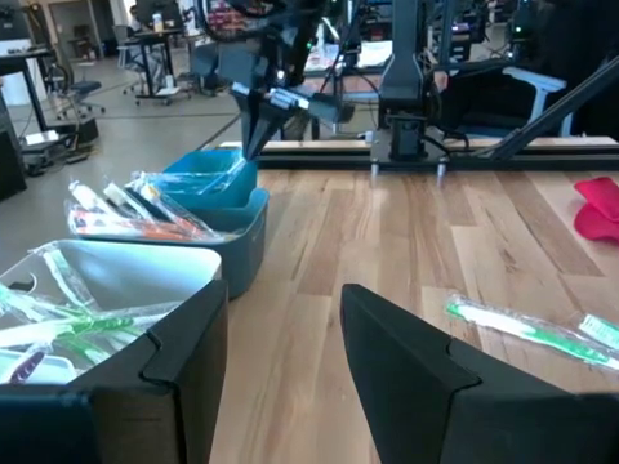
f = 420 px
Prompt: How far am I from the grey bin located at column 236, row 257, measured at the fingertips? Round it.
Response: About 0.31m from the grey bin located at column 236, row 257.

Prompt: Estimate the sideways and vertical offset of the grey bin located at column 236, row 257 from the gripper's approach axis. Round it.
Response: Move 0.02m to the left and 0.11m down.

